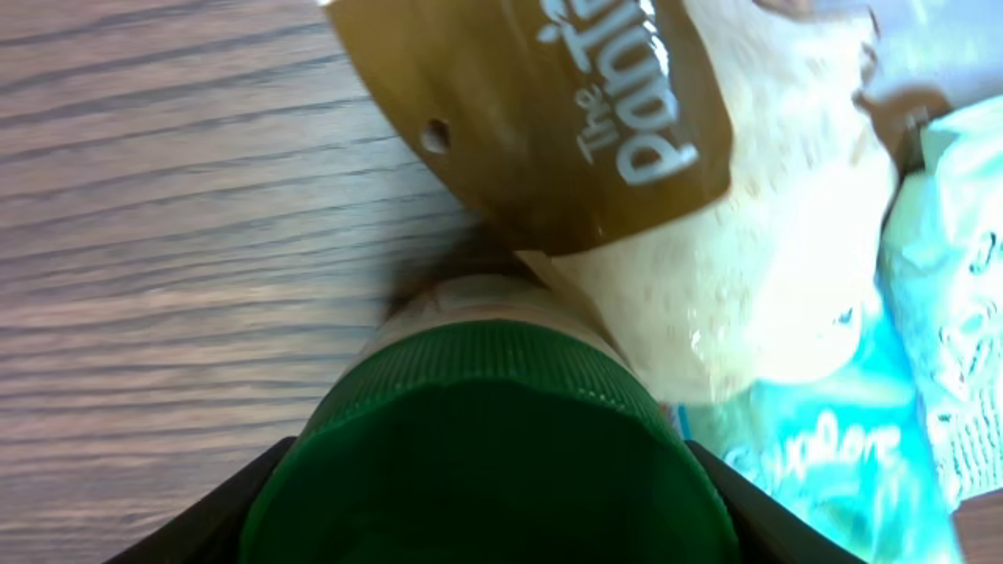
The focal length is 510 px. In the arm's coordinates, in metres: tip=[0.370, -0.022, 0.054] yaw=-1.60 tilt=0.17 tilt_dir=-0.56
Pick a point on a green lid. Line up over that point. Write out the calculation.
Green lid: at (489, 451)
Where the gripper would land: (480, 340)
Gap right in the picture ≈ -0.004 m
Gap up in the picture ≈ 0.021 m (measured parallel to the ground, though from here the point appears below the landing spot)
Picture right, in the arm's axes = (cos(yaw), sin(yaw)) = (cos(-1.60), sin(-1.60)) = (-0.029, -1.000)
Picture up, in the arm's axes = (-sin(yaw), cos(yaw)) = (1.000, -0.029)
Move = gap right × picture right + gap up × picture up = -0.004 × (-0.029, -1.000) + 0.021 × (1.000, -0.029) = (0.021, 0.003) m
Target = tip + move = (0.370, -0.022) + (0.021, 0.003) = (0.391, -0.019) m
Distance to move = √(0.021² + 0.003²) = 0.021 m
Lined up already (within 0.02 m)? 0.021 ≥ 0.02, so no
